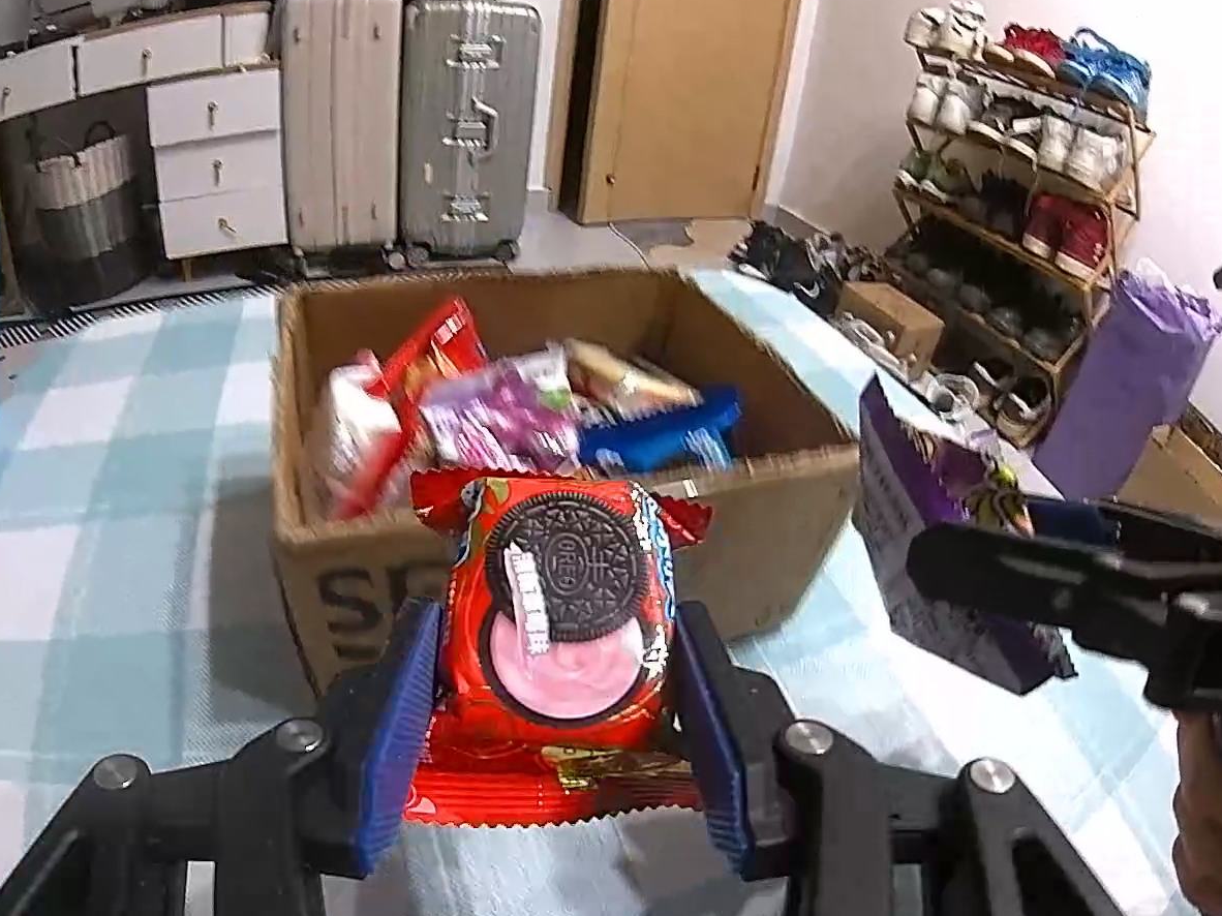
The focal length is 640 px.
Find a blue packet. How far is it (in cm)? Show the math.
Location: (691, 434)
Edge pixels: (580, 438), (733, 426)
Size in pixels = √((733 - 580)² + (438 - 426)²) = 153 px
Physical size ≈ 7.3 cm
Depth = focal length · physical size / size in pixels = 640 · 7.3 / 153 = 30.5 cm
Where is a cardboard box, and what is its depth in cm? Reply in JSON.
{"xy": [886, 308], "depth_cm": 186.5}
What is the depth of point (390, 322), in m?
0.370
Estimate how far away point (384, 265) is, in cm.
208.3
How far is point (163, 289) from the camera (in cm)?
189.1
